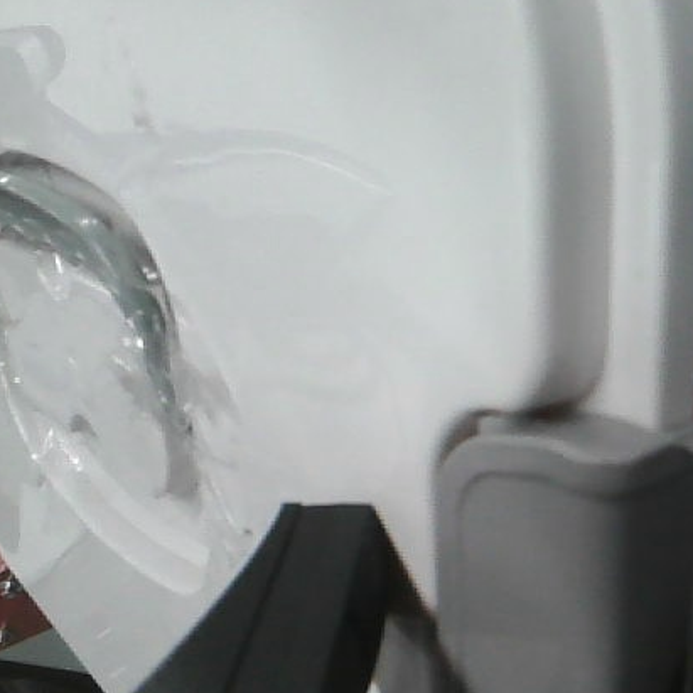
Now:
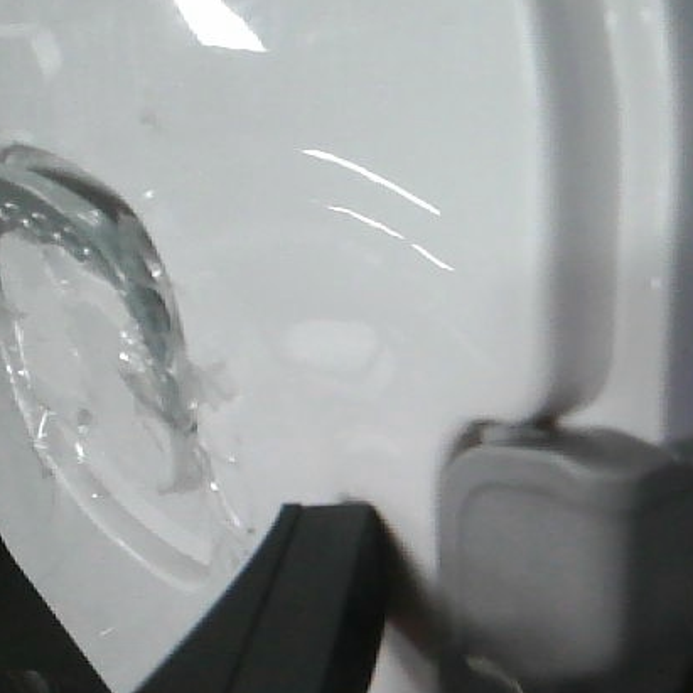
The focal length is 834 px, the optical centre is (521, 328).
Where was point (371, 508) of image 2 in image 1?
[370, 507]
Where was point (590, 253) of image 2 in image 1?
[586, 248]
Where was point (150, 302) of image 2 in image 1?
[145, 305]
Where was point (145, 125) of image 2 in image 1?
[141, 126]
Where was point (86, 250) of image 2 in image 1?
[80, 254]
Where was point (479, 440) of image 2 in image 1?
[476, 430]
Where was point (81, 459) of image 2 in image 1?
[76, 465]
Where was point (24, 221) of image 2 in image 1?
[16, 227]
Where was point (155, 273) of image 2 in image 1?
[150, 276]
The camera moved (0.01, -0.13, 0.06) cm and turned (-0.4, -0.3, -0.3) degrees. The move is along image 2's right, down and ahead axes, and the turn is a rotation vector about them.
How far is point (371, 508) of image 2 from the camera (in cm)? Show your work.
Same point in image 1: (370, 507)
Lens distortion: small
Corrected for the turn = (370, 507) rotated by (0.4, 0.3, 0.3) degrees = (374, 500)
Parallax in y = 500 - 508 = -8 px, too small to triangulate
Depth by eye ~ 10.9 cm
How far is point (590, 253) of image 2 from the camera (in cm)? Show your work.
Same point in image 1: (586, 248)
Lens distortion: small
Corrected for the turn = (586, 248) rotated by (0.4, 0.3, 0.3) degrees = (591, 242)
Parallax in y = 242 - 253 = -11 px
Pixels from centre = 242 - 328 = -86 px
Depth = (focal length * move down - pixels from centre * move ahead) / parallax = (834 * (-0.13) - (-86) * 0.06) / (-11) = (-108.42 - (-5.16)) / (-11) = -103.26 / (-11) = 9.4 cm
